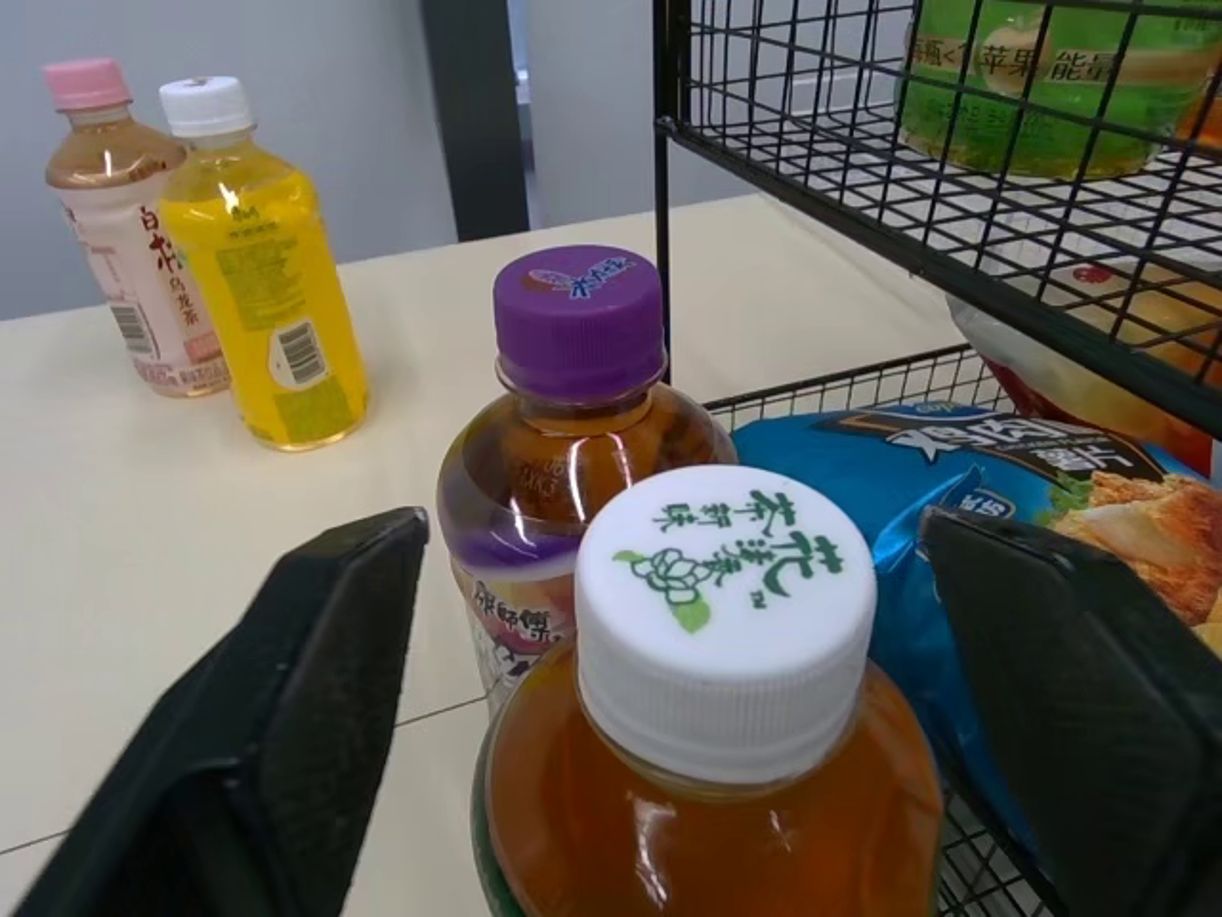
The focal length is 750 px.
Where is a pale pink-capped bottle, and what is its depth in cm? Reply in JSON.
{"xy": [126, 230], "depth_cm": 33.9}
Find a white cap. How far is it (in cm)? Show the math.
Location: (207, 107)
Endpoints: (165, 112), (246, 101)
Size in the image = √((246 - 165)² + (112 - 101)²) = 82 px
Real size ≈ 2.9 cm
Depth = focal length × real size / size in the image = 750 × 2.9 / 82 = 26.5 cm
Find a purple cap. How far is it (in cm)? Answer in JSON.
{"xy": [575, 383], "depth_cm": 12.3}
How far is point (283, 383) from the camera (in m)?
0.329
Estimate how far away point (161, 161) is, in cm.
33.8
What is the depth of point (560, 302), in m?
0.120
